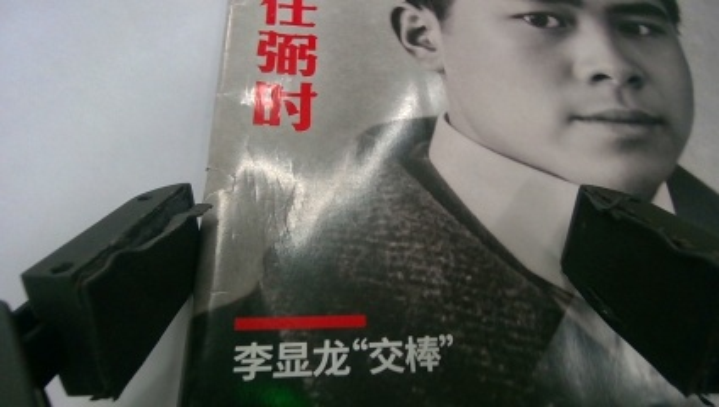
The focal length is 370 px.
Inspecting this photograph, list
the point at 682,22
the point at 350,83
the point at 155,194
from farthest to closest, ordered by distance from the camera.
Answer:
the point at 682,22 → the point at 350,83 → the point at 155,194

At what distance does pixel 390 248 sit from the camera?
87 millimetres

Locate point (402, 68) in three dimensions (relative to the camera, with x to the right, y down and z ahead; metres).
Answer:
(0.012, -0.038, 0.103)

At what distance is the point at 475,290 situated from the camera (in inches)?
3.37

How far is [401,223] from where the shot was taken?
0.089 m

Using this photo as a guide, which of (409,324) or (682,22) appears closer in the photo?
(409,324)

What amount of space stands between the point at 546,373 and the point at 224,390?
0.228 feet

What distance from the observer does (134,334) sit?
64 mm

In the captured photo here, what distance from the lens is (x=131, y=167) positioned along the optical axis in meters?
0.101

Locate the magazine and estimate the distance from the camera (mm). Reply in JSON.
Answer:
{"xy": [407, 211], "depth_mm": 90}

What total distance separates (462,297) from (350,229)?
3.0 centimetres

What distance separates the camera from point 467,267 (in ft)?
0.286

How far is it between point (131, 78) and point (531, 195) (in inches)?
4.73

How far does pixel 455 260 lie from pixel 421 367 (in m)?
0.025

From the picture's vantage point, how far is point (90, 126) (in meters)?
0.105

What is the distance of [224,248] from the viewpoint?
83 mm

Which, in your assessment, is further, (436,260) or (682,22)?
(682,22)

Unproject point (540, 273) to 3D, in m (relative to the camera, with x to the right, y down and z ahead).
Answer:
(0.043, 0.017, 0.088)
